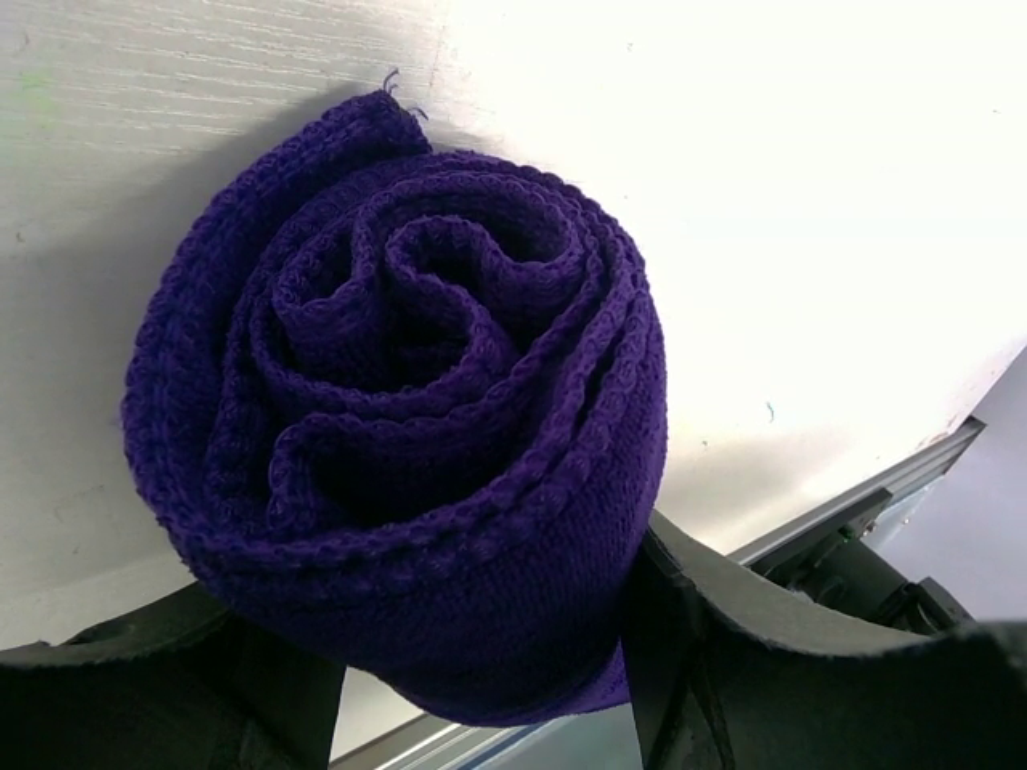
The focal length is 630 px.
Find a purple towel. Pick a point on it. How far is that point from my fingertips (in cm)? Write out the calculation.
Where the fingertips would meet: at (489, 493), depth ≈ 14.8 cm
Purple towel: at (397, 400), depth ≈ 7.4 cm
Ahead = object depth - fingertip depth = 7.4 - 14.8 = -7.4 cm
Right of the fingertips ≈ -0.7 cm
Down from the fingertips ≈ -2.3 cm
Total distance = √(ahead² + right² + down²) = √((-7.4)² + (-0.7)² + (-2.3)²) = 7.8 cm
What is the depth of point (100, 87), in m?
0.080
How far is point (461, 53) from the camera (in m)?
0.105
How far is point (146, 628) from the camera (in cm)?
7.1
